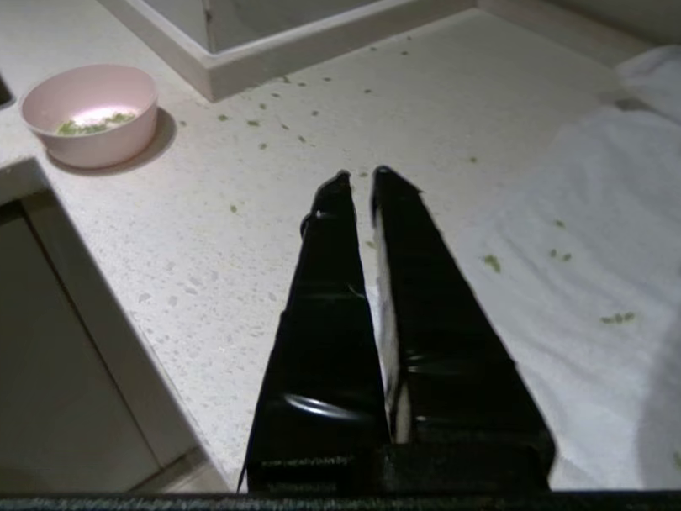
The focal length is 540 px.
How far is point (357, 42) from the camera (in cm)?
64.9
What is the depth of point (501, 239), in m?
0.424
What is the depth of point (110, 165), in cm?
49.2
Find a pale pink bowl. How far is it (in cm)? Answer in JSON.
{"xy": [93, 87], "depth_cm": 55.2}
